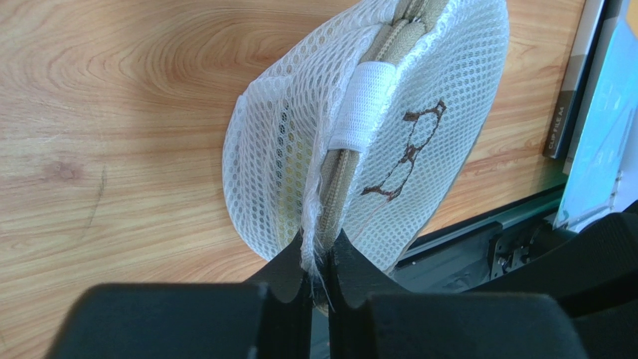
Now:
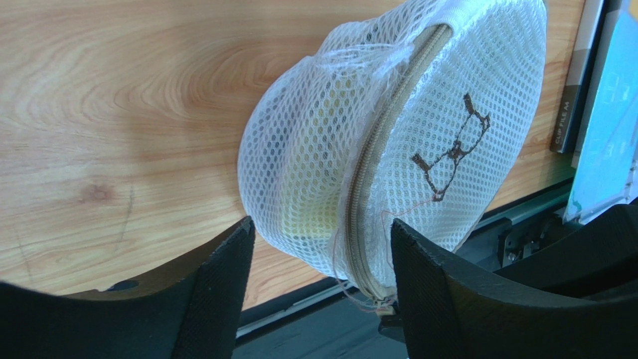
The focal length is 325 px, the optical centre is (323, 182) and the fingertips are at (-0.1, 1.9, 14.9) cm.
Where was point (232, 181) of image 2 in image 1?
[216, 167]
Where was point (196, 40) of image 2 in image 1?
[184, 8]
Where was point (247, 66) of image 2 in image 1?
[240, 42]
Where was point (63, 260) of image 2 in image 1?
[20, 246]
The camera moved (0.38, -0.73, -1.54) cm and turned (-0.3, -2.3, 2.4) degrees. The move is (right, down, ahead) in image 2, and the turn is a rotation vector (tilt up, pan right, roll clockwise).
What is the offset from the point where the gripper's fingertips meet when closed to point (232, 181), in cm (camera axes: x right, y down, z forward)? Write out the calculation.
In image 1: (216, 167)
Lens distortion: small
Corrected for the turn = (216, 167) rotated by (0.3, 2.3, -2.4) degrees = (230, 170)
Disparity in y = 170 − 181 = -11 px
Pixels from centre = 170 − 182 = -12 px
Depth = (focal length × move down − pixels from centre × move ahead) ÷ disparity = (325 × (-0.73) − (-12) × (-1.54)) ÷ (-11) = (-237.25 − 18.48) ÷ (-11) = -255.73 ÷ (-11) = 23.2 cm
Right of the camera = (x − centre x) × depth ÷ focal length = (232 − 323) × 23.2 ÷ 325 = -6.5 cm
Down from the camera = (y − centre y) × depth ÷ focal length = (181 − 182) × 23.2 ÷ 325 = -0.1 cm
From the fingertips = (right, down, depth) − fingertips = (-6.5, -0.1, 23.2) − (-0.1, 1.9, 14.9) = (-6.4, -2.0, 8.3) cm
Between the fingers? no
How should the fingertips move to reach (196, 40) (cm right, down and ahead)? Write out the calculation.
In image 1: (184, 8)
Lens distortion: small
Corrected for the turn = (184, 8) rotated by (0.3, 2.3, -2.4) degrees = (192, 14)
Disparity in y = 14 − 40 = -26 px
Pixels from centre = 14 − 182 = -168 px
Depth = (focal length × move down − pixels from centre × move ahead) ÷ disparity = (325 × (-0.73) − (-168) × (-1.54)) ÷ (-26) = (-237.25 − 258.72) ÷ (-26) = -495.97 ÷ (-26) = 19.1 cm
Right of the camera = (x − centre x) × depth ÷ focal length = (196 − 323) × 19.1 ÷ 325 = -7.5 cm
Down from the camera = (y − centre y) × depth ÷ focal length = (40 − 182) × 19.1 ÷ 325 = -8.3 cm
From the fingertips = (right, down, depth) − fingertips = (-7.5, -8.3, 19.1) − (-0.1, 1.9, 14.9) = (-7.4, -10.2, 4.2) cm
Between the fingers? no
